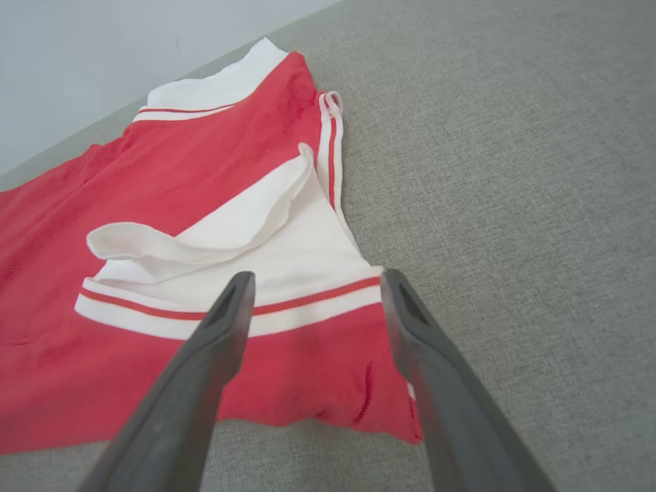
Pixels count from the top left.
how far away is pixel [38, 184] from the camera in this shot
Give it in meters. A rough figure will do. The depth is 0.30m.
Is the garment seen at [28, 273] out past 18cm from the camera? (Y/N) Y
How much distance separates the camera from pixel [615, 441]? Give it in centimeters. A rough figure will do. 10cm from the camera.
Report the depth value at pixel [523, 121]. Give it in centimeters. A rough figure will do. Approximately 17cm.
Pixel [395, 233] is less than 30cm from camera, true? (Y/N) Y
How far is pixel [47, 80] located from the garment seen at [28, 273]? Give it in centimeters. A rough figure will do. My estimate is 48cm.
